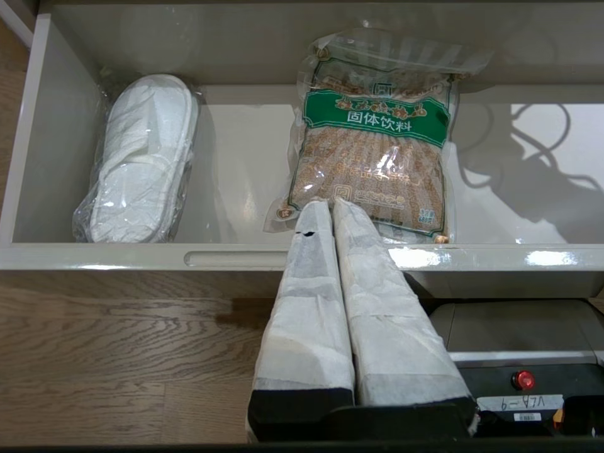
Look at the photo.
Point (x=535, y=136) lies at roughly 0.580 meters from the camera.
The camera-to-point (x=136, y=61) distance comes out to 0.538 meters.
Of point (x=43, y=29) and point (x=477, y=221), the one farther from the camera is point (x=477, y=221).
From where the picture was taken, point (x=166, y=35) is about 0.488 meters away.
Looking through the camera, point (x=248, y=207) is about 0.548 meters away.
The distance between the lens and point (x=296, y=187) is 0.513 meters.
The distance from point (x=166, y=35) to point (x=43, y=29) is 0.128 meters.
